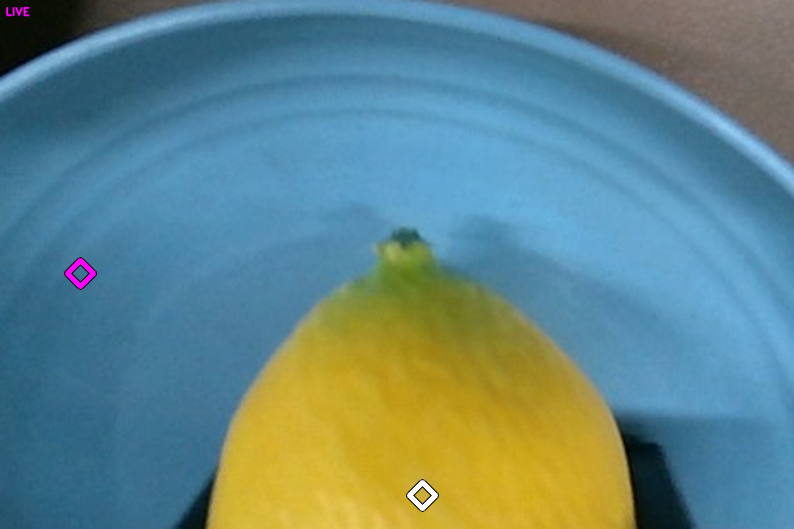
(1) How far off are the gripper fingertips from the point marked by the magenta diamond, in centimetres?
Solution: 7.6
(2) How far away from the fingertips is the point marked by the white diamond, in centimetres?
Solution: 6.6
